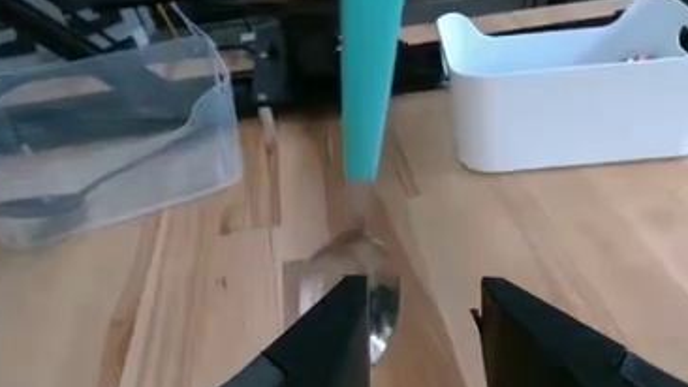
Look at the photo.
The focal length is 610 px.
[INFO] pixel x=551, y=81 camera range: 0.39 m.
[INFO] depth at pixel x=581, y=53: 0.51 m.
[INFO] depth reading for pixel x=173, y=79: 0.54 m.
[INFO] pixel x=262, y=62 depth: 0.61 m.
